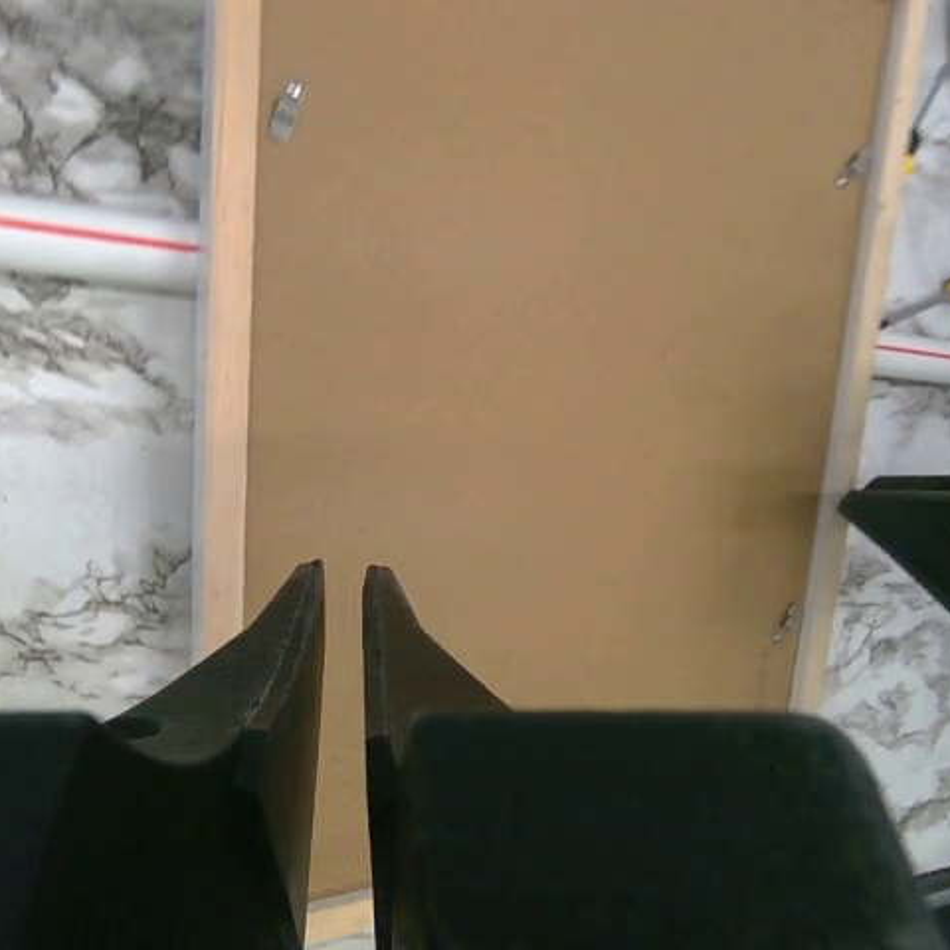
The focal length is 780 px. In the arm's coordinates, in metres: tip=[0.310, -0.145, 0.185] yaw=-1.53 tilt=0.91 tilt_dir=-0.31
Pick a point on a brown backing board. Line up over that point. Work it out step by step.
Brown backing board: pixel (557, 232)
Spot straight below the gripper: (204, 525)
Gap right in the image ~ 0.141 m
Gap up in the image ~ 0.115 m
Image right, in the arm's axes = (cos(yaw), sin(yaw)) = (cos(-1.53), sin(-1.53)) = (0.041, -0.999)
Image up, in the arm's axes = (-sin(yaw), cos(yaw)) = (0.999, 0.041)
Move = gap right * image right + gap up * image up = 0.141 * (0.041, -0.999) + 0.115 * (0.999, 0.041) = (0.121, -0.136) m
New position = tip + move = (0.310, -0.145) + (0.121, -0.136) = (0.431, -0.281) m
Distance to move = sqrt(0.121**2 + (-0.136)**2) = 0.182 m
Already lined up (within 0.02 m)? 0.182 >= 0.02, so no
